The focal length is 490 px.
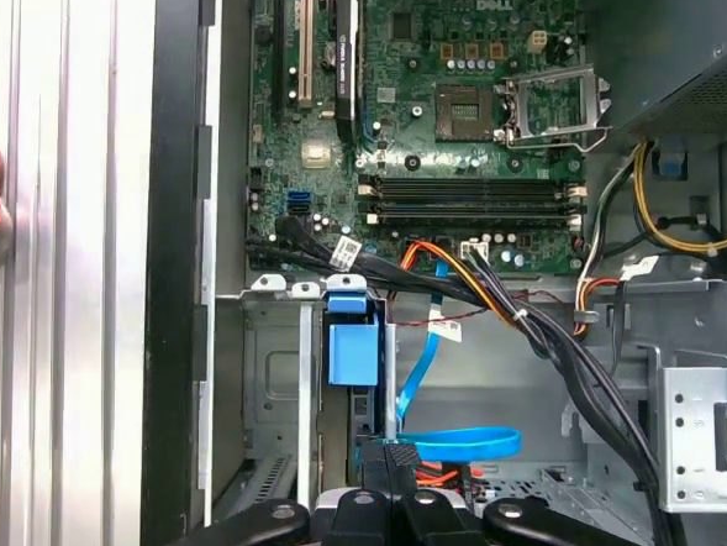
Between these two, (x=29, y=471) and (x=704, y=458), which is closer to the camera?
(x=704, y=458)

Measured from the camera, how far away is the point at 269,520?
0.349ft

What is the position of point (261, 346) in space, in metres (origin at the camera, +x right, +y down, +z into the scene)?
(-0.077, 0.055, 0.365)

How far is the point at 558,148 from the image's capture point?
353 mm

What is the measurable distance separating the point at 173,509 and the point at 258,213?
21.2cm

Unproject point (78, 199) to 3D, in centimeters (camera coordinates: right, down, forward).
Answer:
(-22.3, -5.8, 37.7)

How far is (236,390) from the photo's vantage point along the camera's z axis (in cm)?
34.0

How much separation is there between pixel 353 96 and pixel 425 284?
12.0 centimetres

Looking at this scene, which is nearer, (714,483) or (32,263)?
(714,483)

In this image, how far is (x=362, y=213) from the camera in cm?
34.3

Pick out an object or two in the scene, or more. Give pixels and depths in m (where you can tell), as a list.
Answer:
- disk (353, 351): 0.212 m
- light blue flat cable (454, 442)

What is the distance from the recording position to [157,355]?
0.195 metres

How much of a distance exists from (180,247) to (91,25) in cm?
30.2

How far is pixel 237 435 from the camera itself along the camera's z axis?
0.333 metres

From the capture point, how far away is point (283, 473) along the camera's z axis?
1.017 feet

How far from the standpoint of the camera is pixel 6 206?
375 mm

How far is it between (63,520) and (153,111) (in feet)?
1.088

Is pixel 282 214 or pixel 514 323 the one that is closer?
pixel 514 323
